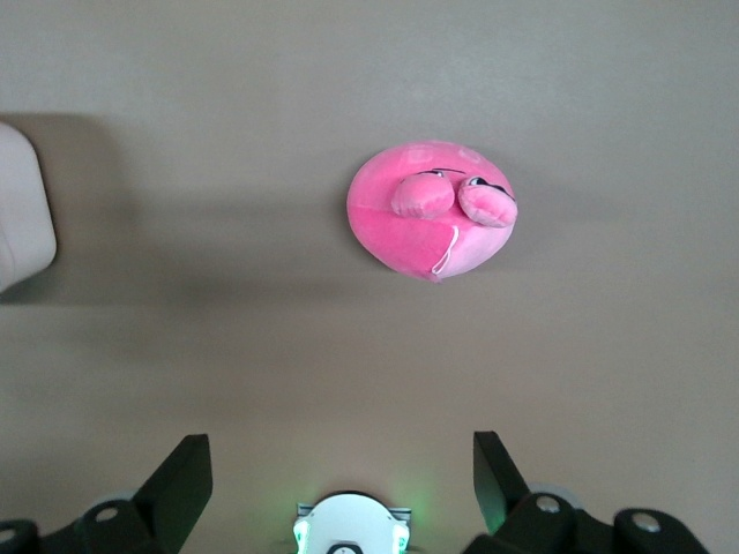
The distance between the lens and the toy at (431, 225) is 43.7 centimeters.
Given the box lid at (23, 208) and point (299, 489), the farther one from the lens is point (299, 489).
The 3D distance between point (365, 324) and the toy at (431, 225) comes to 23.6 centimeters.
Of point (213, 352) and point (174, 72), the shallower in depth is point (174, 72).
The range from the camera to point (365, 324) is 63.1 centimeters.
The distance between the camera and point (76, 45) comes out to 53.4 centimeters.
The box lid at (23, 208) and point (213, 352) sit about 29.3 centimeters from each other.
